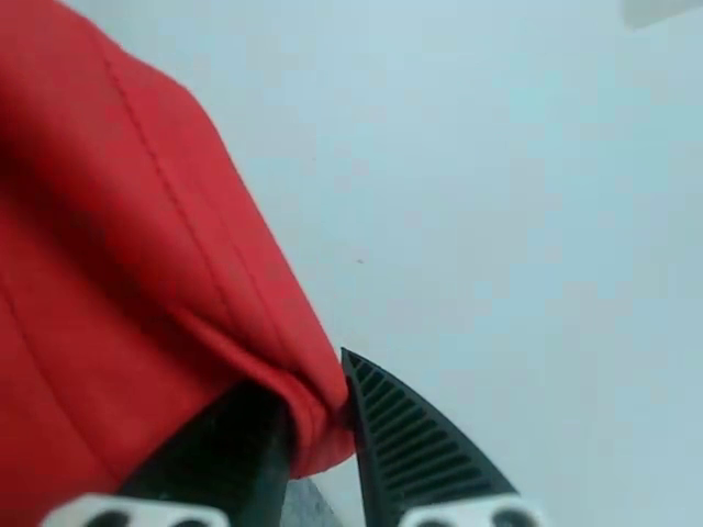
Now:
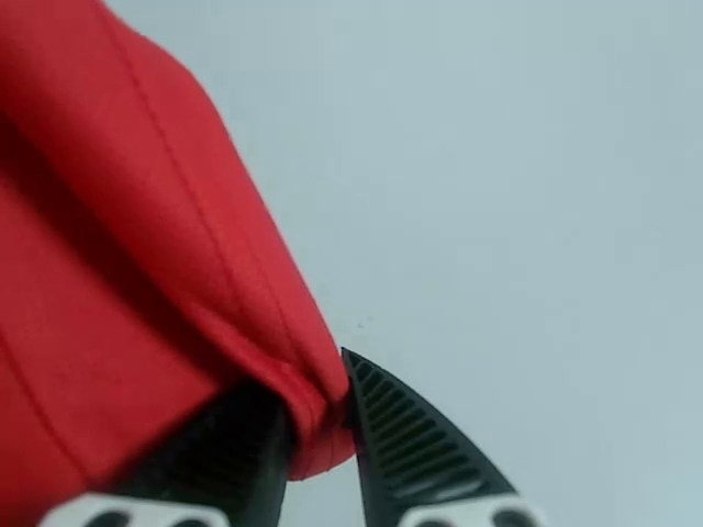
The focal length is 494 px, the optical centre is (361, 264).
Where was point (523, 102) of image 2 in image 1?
[446, 76]
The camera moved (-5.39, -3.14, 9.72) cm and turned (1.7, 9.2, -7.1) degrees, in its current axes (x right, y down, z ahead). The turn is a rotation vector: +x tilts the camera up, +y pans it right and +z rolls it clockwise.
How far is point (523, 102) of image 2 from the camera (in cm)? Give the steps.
Same point in image 1: (446, 76)
Lens distortion: small
With the camera's turn undone = (446, 76) rotated by (-1.7, -9.2, 7.1) degrees = (387, 102)
Disparity in x = 387 - 523 = -136 px
Pixels from centre = 387 - 361 = 26 px
Depth = (focal length * move right - pixels from centre * move ahead) / disparity = (494 * (-5.39) - 26 * 9.72) / (-136) = (-2662.66 - 252.72) / (-136) = -2915.38 / (-136) = 21.4 cm
